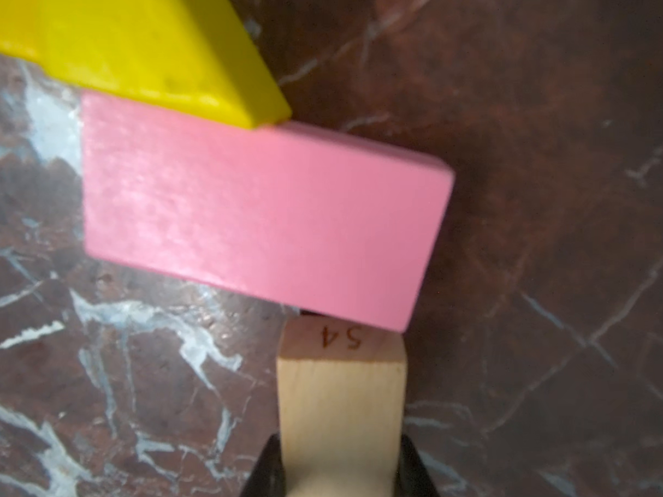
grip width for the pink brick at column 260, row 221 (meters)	0.029
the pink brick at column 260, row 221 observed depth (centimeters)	6.4
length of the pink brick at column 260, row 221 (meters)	0.061
